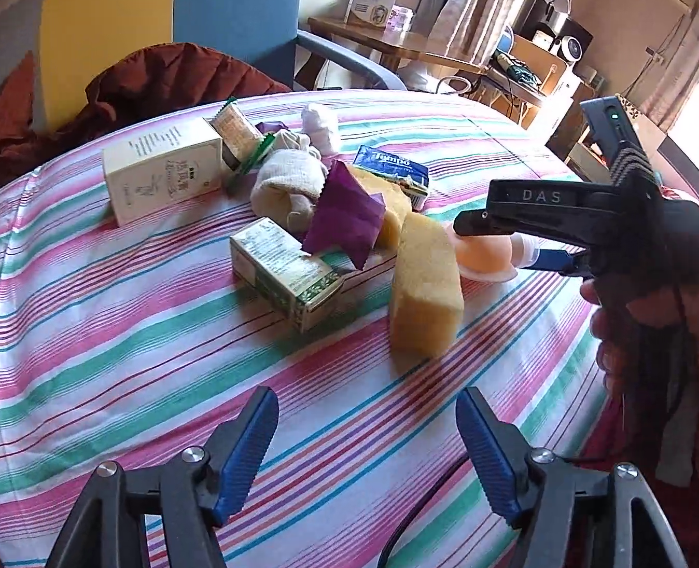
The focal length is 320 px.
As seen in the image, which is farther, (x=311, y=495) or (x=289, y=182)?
(x=289, y=182)

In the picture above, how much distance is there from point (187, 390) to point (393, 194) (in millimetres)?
204

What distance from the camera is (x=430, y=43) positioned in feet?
3.862

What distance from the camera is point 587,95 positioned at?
1.653 metres

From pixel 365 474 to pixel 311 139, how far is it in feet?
0.967

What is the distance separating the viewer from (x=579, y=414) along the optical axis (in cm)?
18.7

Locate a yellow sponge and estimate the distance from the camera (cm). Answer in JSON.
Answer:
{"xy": [425, 284], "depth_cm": 16.9}

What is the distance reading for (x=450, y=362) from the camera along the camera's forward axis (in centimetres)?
19.5

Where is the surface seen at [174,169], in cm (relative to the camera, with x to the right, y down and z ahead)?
(-13.6, -9.0, 20.9)

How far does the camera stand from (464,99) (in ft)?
1.972

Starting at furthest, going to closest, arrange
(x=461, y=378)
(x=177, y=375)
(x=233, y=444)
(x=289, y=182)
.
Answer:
(x=289, y=182)
(x=461, y=378)
(x=177, y=375)
(x=233, y=444)

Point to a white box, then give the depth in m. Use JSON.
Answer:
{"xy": [161, 170], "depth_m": 0.201}

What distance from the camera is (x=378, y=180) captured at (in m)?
0.258

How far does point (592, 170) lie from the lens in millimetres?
1886

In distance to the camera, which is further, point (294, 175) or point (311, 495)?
point (294, 175)

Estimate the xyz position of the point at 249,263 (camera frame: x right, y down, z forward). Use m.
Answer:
(-0.059, -0.013, 0.184)

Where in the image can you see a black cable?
(399,530)

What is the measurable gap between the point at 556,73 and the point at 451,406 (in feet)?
7.432

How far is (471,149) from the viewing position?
42.1 cm

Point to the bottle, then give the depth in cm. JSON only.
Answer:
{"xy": [479, 259], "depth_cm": 21.3}

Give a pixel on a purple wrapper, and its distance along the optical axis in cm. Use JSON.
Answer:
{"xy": [345, 212], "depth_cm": 18.4}

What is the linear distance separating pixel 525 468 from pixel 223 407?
0.143 metres

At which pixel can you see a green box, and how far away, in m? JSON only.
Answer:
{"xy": [284, 272], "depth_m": 0.176}
